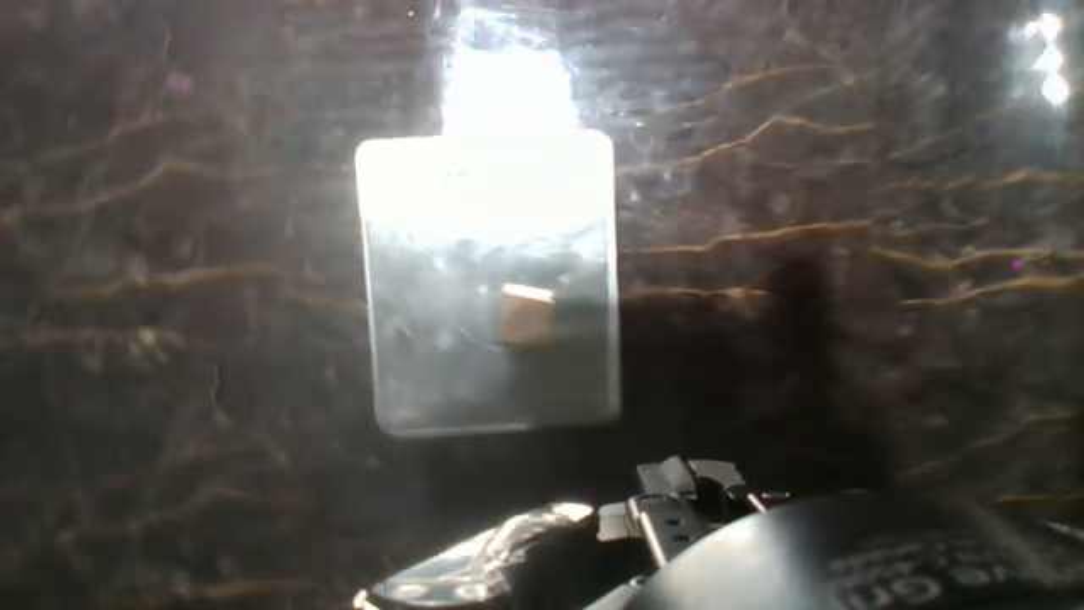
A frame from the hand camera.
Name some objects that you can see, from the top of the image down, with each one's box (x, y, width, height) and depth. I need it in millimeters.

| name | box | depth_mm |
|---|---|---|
| clear plastic tray | [356, 129, 264, 306] | 326 |
| small brown cube | [500, 285, 54, 62] | 330 |

